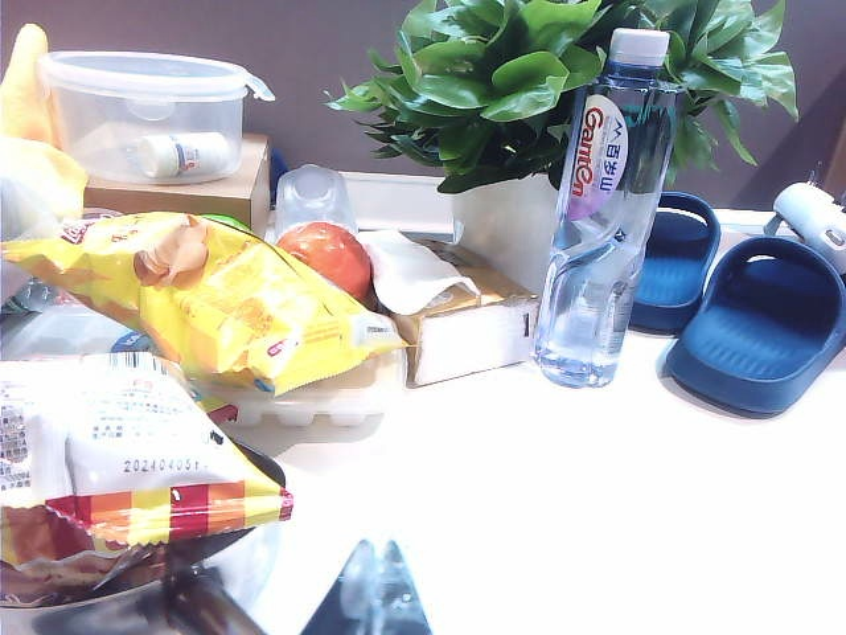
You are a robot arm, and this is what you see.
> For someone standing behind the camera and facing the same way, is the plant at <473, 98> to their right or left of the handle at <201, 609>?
Right
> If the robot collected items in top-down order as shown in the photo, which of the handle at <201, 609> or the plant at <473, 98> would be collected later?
The handle
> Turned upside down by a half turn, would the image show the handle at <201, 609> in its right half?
Yes
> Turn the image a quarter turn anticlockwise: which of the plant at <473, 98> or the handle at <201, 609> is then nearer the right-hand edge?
The handle
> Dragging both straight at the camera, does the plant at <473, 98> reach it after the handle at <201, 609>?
Yes
